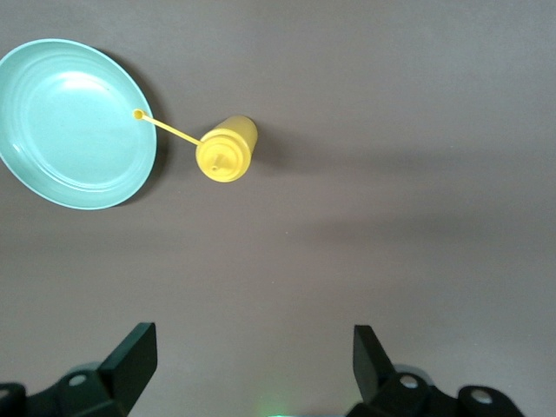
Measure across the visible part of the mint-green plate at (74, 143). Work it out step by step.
True span ≈ 19.5 cm
Edges: (78, 43), (78, 208)
Span in pixels = 208 − 43 = 165 px
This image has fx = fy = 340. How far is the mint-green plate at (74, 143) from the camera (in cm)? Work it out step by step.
Depth = focal length × true span ÷ span in pixels = 340 × 19.5 ÷ 165 = 40.2 cm
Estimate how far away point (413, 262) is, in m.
0.489
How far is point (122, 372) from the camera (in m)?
0.117
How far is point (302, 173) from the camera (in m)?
0.441
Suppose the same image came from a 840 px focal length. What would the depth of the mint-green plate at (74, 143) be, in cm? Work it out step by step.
Depth = focal length × true span ÷ span in pixels = 840 × 19.5 ÷ 165 = 99.3 cm
